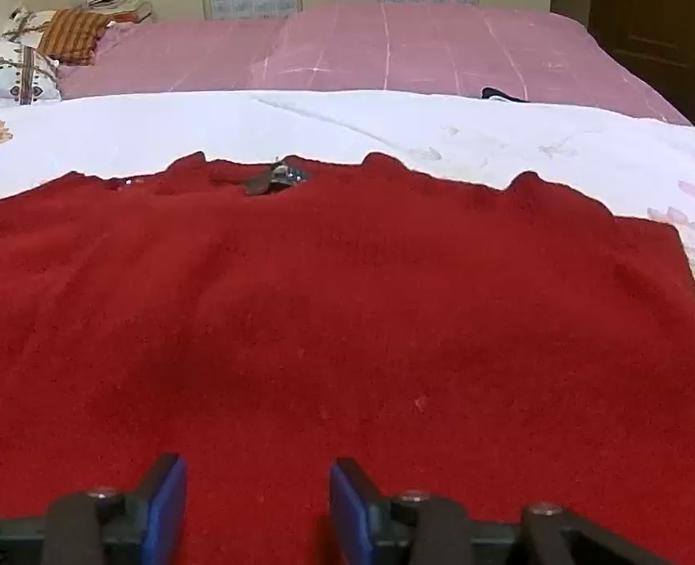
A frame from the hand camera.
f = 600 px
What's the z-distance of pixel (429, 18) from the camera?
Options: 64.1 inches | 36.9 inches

64.1 inches

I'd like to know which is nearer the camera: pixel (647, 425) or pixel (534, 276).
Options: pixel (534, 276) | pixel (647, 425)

pixel (647, 425)

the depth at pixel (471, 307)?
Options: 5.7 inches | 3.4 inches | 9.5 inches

9.5 inches

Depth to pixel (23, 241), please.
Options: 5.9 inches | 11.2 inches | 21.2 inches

11.2 inches

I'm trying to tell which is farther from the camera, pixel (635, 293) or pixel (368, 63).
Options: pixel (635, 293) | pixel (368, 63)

pixel (368, 63)

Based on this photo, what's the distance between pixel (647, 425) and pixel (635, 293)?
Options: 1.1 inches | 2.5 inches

2.5 inches

